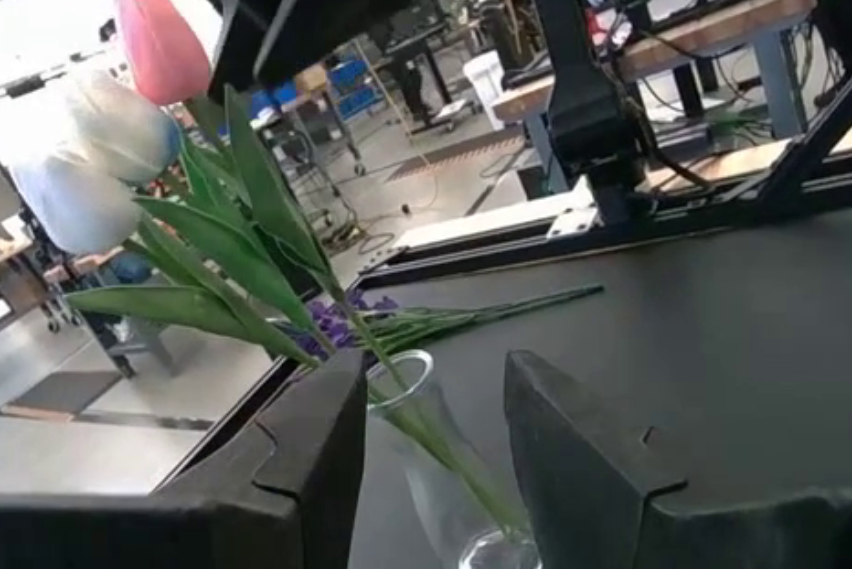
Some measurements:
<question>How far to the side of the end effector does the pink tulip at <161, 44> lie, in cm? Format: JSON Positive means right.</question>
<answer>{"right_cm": -9.3}</answer>
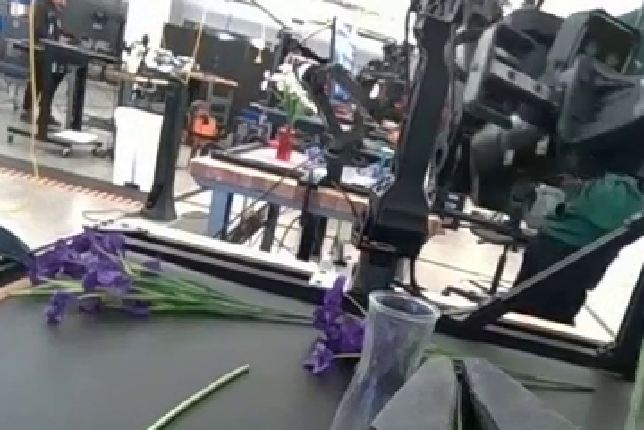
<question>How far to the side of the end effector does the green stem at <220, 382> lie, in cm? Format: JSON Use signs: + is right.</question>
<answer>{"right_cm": -17.7}</answer>
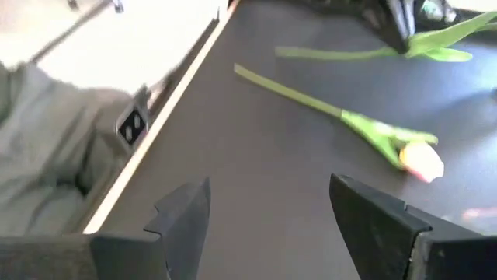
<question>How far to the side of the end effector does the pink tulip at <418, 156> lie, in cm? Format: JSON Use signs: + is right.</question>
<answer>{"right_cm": 17.5}</answer>
